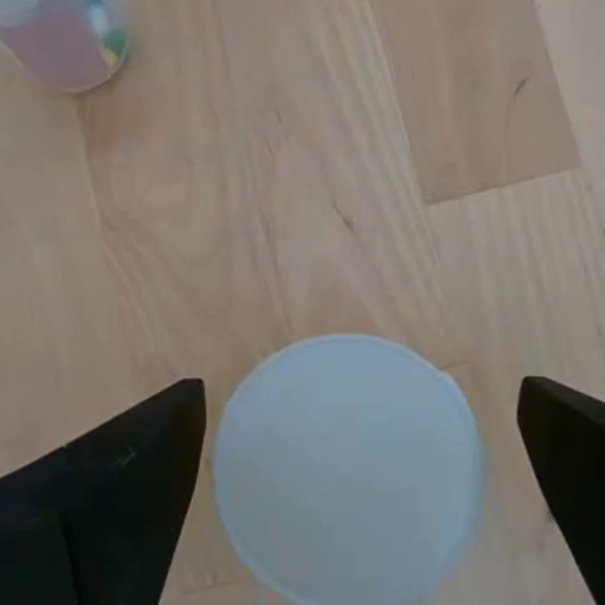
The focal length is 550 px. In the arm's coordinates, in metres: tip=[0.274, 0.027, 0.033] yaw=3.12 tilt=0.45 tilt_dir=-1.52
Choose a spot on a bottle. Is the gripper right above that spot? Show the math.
Bottle: at (61, 34)
Where the gripper would land: (361, 397)
Error right in the picture ≈ -0.073 m
Error up in the picture ≈ 0.086 m
Picture right, in the arm's axes = (cos(yaw), sin(yaw)) = (cos(3.12), sin(3.12)) = (-1.000, 0.022)
Picture up, in the arm's axes = (-sin(yaw), cos(yaw)) = (-0.022, -1.000)
Move = error right × picture right + error up × picture up = -0.073 × (-1.000, 0.022) + 0.086 × (-0.022, -1.000) = (0.071, -0.088) m
New position = tip + move = (0.274, 0.027) + (0.071, -0.088) = (0.345, -0.061) m
Distance to move = √(0.071² + (-0.088)²) = 0.113 m
Lined up (within 0.02 m)? 0.113 ≥ 0.02, so no
